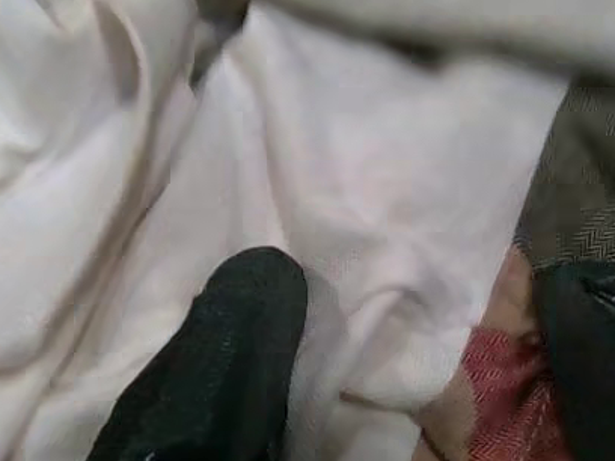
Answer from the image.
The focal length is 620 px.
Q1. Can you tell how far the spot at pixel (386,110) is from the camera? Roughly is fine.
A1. Around 12 centimetres.

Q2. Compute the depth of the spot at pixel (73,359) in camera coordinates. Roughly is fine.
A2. Around 11 centimetres.

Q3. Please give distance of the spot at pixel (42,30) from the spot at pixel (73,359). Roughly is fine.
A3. Around 6 centimetres.

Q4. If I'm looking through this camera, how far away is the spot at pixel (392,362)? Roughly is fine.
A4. Around 10 centimetres.

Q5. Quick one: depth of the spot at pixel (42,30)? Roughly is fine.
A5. Around 12 centimetres.

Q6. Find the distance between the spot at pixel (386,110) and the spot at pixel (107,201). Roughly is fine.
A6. Around 5 centimetres.

